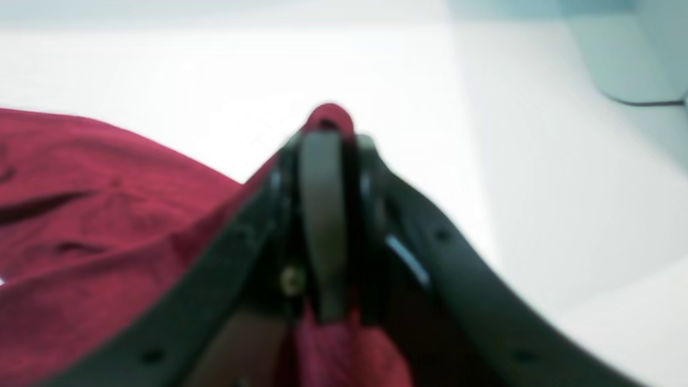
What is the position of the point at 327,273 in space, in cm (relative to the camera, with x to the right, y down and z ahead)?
(-0.3, 1.7, 9.7)

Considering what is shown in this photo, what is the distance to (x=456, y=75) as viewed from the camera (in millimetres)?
386

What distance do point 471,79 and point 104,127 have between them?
298mm

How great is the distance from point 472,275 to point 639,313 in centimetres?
26.8

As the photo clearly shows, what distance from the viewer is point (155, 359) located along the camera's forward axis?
5.8cm

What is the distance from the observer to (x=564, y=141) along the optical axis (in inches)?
13.72

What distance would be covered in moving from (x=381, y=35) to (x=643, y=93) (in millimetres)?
221

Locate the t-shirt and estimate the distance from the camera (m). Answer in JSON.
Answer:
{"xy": [18, 175], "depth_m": 0.336}

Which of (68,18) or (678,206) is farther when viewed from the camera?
(68,18)

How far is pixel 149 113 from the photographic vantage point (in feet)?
1.20

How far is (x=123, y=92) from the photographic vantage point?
378 millimetres

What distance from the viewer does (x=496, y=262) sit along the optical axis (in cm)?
29.7

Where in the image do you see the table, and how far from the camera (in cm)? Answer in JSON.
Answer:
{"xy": [477, 65], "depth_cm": 39.2}

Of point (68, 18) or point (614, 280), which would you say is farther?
point (68, 18)

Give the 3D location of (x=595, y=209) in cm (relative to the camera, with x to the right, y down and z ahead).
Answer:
(17.5, 1.1, 31.7)

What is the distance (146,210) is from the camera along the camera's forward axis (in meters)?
0.32

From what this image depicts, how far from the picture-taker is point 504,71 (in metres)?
0.39

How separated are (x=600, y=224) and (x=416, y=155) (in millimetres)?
134
